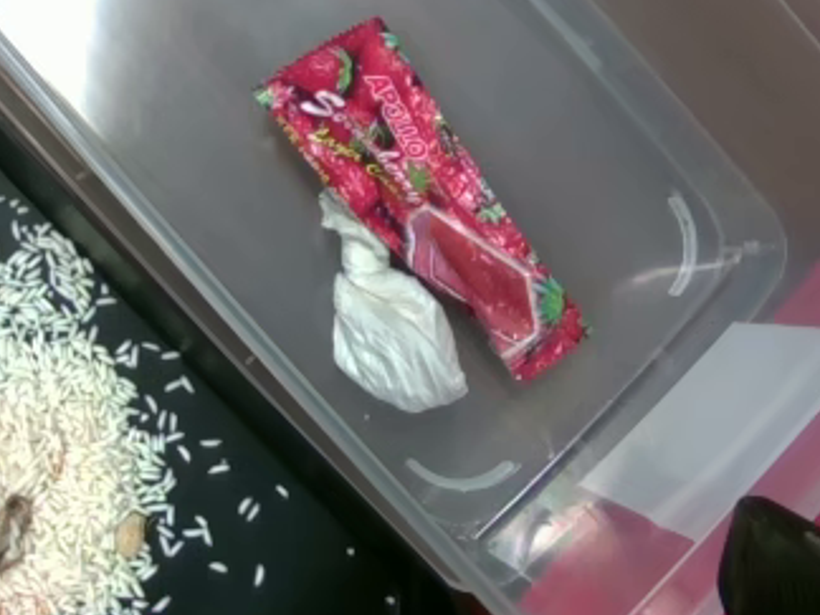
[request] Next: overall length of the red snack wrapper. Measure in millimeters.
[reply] Approximately 134 mm
